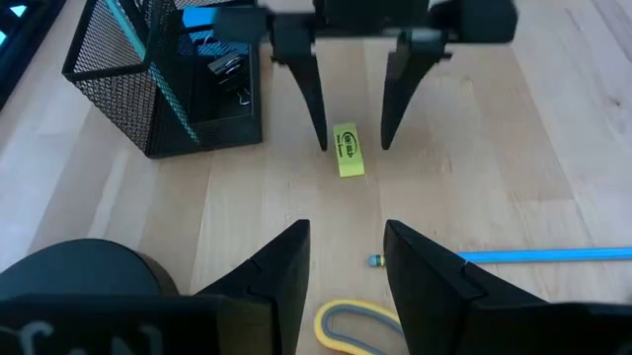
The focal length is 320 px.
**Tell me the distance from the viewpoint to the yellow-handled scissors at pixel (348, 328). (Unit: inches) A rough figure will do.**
About 8 in from the camera.

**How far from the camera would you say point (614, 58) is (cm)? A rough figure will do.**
Roughly 29 cm from the viewpoint.

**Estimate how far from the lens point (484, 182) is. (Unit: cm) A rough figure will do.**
Roughly 25 cm.

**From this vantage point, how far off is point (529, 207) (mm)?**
The depth is 232 mm.

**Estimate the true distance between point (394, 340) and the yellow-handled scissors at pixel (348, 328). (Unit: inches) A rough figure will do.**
1 in or so.

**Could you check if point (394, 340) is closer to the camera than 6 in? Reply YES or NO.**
NO.

